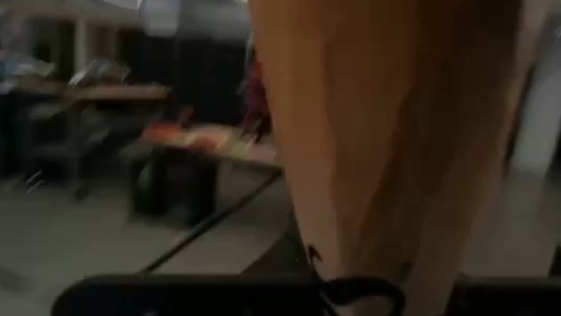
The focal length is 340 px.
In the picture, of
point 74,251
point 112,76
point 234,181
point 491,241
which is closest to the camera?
point 74,251

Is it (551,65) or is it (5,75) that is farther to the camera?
(551,65)

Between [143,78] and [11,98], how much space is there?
5.847 feet

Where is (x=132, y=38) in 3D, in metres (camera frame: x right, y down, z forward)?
(-2.118, -1.716, 4.984)

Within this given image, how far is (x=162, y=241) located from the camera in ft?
9.79

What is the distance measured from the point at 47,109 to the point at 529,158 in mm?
6329

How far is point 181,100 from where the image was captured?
5.10m

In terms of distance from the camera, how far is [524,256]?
121.67 inches

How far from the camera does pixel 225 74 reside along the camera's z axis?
4.89 metres

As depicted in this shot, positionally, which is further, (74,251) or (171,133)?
(171,133)

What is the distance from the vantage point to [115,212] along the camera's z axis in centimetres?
344.2

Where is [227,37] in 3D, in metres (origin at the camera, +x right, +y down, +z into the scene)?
(-0.726, -1.682, 4.771)

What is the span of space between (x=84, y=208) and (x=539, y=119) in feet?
19.65

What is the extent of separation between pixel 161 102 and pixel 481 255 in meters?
3.89

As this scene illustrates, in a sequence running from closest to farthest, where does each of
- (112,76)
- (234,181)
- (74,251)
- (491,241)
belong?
(74,251), (491,241), (112,76), (234,181)

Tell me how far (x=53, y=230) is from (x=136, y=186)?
72.1 cm

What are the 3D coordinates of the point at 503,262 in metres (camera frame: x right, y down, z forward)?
(2.037, 0.957, 2.967)

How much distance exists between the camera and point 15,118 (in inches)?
143.18

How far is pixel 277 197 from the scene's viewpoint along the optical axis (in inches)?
167.88

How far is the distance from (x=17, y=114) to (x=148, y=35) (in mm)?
2031

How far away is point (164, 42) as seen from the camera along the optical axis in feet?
16.16

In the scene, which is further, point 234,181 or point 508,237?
point 234,181

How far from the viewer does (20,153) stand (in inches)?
146.38
